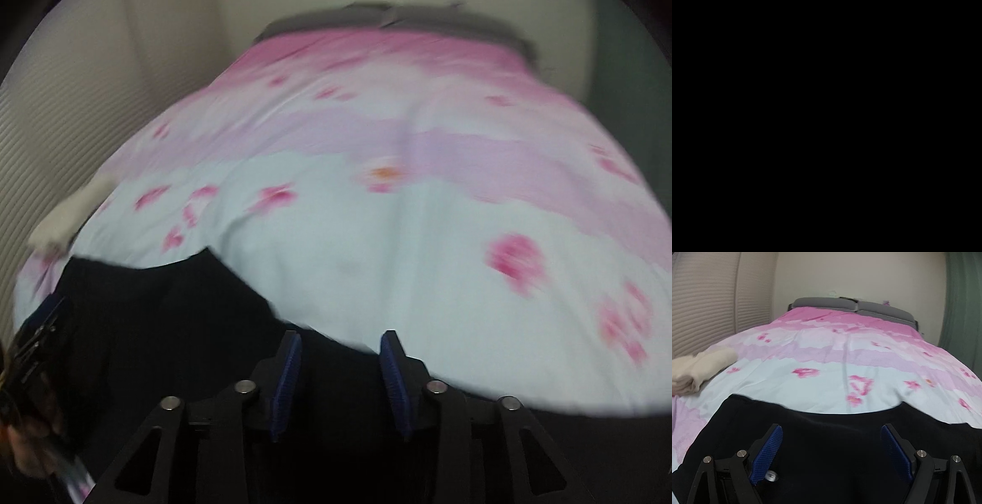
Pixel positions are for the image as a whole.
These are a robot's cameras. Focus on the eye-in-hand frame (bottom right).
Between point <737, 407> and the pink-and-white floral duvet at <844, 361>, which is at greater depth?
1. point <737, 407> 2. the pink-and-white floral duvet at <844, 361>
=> 2. the pink-and-white floral duvet at <844, 361>
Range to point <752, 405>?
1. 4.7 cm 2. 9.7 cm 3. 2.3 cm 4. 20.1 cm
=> 4. 20.1 cm
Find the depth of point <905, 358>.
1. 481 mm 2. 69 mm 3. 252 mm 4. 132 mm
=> 1. 481 mm
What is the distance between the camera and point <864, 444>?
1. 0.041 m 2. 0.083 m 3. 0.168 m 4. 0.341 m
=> 3. 0.168 m
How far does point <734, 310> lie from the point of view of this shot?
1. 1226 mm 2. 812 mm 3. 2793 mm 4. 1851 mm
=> 1. 1226 mm
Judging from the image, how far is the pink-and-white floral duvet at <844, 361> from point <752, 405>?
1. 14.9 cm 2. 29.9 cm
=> 2. 29.9 cm
